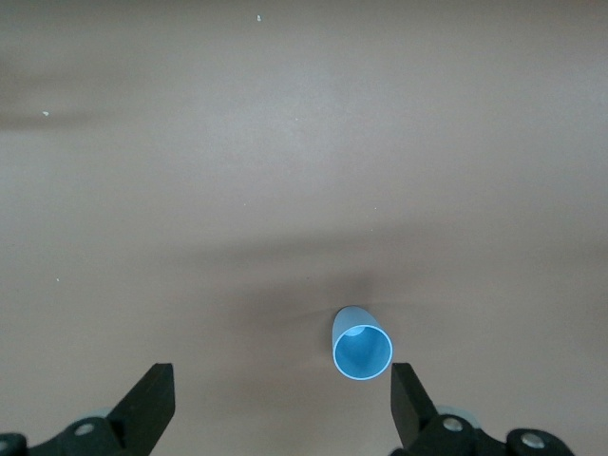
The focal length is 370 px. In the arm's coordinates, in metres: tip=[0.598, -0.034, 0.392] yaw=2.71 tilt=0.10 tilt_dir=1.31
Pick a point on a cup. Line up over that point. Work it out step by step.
Cup: pixel (361, 345)
Spot straight below the gripper: (295, 225)
Offset right in the picture ~ 0.097 m
Offset up in the picture ~ -0.181 m
Picture right, in the arm's axes = (cos(yaw), sin(yaw)) = (cos(2.71), sin(2.71)) = (-0.908, 0.418)
Picture up, in the arm's axes = (-sin(yaw), cos(yaw)) = (-0.418, -0.908)
Move = offset right * picture right + offset up * picture up = 0.097 * (-0.908, 0.418) + (-0.181) * (-0.418, -0.908) = (-0.012, 0.205) m
Goal = tip + move = (0.598, -0.034) + (-0.012, 0.205) = (0.586, 0.171) m
Distance to move = sqrt((-0.012)**2 + 0.205**2) = 0.205 m
Lined up before moving (within 0.02 m)? 0.205 >= 0.02, so no
